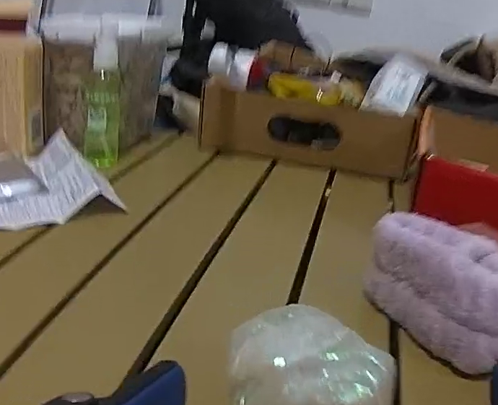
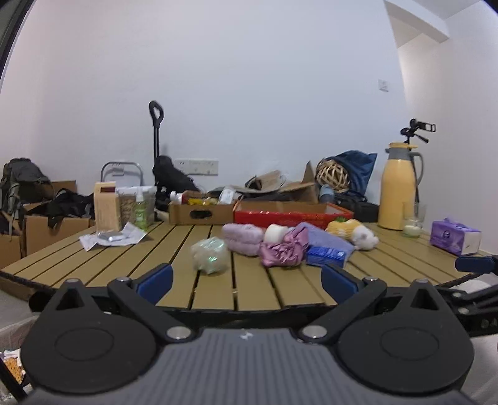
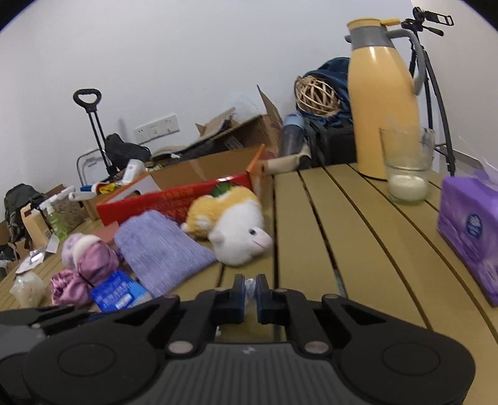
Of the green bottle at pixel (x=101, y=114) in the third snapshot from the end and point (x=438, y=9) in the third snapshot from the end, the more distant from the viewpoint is point (x=438, y=9) in the third snapshot from the end.
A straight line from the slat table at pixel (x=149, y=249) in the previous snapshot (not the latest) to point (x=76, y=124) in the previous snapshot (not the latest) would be 1336 millimeters long.
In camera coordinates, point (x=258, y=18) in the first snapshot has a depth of 866 millimeters.
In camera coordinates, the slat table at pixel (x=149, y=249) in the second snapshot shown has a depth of 479 millimeters.
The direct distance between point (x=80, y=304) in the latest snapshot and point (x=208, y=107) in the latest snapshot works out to 998 millimeters.
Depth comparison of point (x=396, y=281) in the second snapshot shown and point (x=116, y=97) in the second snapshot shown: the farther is point (x=116, y=97) in the second snapshot shown.
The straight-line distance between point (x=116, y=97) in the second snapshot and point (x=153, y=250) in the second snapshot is 1232 millimeters.
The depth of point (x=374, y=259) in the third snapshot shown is 204 millimeters.
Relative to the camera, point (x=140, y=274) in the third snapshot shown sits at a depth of 243 millimeters.
